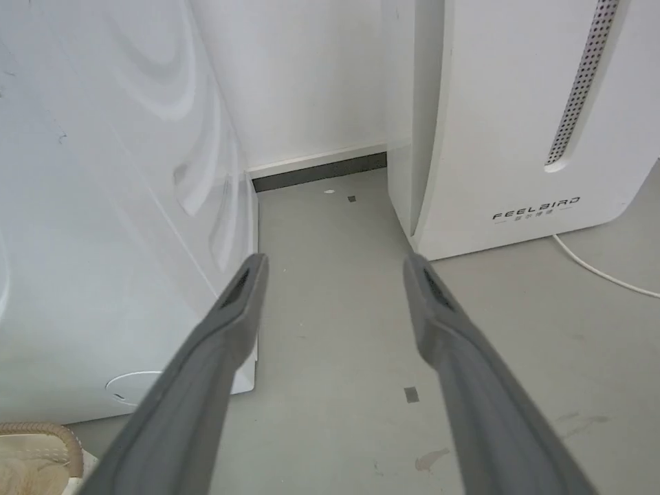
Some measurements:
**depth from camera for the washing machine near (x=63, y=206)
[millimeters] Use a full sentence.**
From the lens, the washing machine near (x=63, y=206) is about 226 millimeters away.

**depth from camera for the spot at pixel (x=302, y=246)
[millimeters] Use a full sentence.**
From the lens, the spot at pixel (x=302, y=246) is about 718 millimeters away.

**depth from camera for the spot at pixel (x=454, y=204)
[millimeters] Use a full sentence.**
From the lens, the spot at pixel (x=454, y=204) is about 501 millimeters away.

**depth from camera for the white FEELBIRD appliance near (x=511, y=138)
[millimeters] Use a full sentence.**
From the lens, the white FEELBIRD appliance near (x=511, y=138) is about 424 millimeters away.

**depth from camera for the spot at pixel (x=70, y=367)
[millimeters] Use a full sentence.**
From the lens, the spot at pixel (x=70, y=367) is about 366 millimeters away.

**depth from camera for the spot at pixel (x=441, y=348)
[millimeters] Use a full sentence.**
From the lens, the spot at pixel (x=441, y=348) is about 86 millimeters away.

